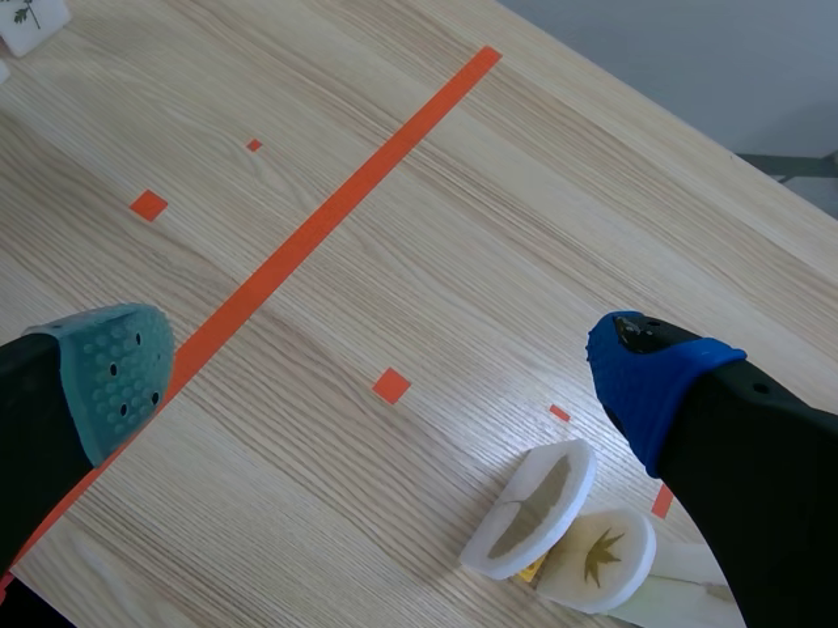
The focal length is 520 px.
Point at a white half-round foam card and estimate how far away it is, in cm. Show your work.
Position in the image: (542, 497)
Opposite edges: (489, 577), (581, 441)
Apparent size = √((581 - 489)² + (577 - 441)²) = 164 px
Real size ≈ 8.7 cm
Distance = focal length × real size / apparent size = 520 × 8.7 / 164 = 27.6 cm
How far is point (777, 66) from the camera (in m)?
1.164
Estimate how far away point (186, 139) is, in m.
0.390
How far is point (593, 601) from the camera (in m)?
0.268
